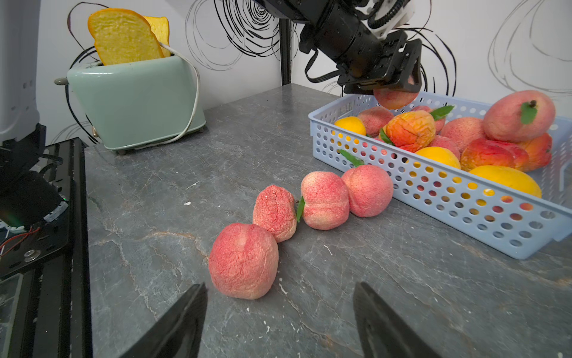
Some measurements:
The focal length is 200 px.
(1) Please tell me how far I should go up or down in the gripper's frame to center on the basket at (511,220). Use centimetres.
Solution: The up/down move of the end effector in its own frame that lines it up with the basket at (511,220) is 4.8cm down.
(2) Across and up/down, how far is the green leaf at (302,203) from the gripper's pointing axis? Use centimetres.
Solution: It's 2.8cm to the right and 5.6cm down in the gripper's frame.
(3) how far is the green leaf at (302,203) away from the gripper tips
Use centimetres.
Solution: Distance is 16.9cm.
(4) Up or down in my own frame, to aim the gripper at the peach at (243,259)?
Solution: For pointing at the peach at (243,259), the required vertical shift in gripper coordinates is down.
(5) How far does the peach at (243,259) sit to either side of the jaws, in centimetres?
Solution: It comes to 3.6cm to the left.
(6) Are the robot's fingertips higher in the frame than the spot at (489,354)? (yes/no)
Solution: Yes.
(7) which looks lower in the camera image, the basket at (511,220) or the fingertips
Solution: In the camera image, the fingertips appear lower than the basket at (511,220).
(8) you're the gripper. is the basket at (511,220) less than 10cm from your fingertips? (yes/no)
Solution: no
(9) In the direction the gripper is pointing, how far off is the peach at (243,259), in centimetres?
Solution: Around 7.3cm to go.
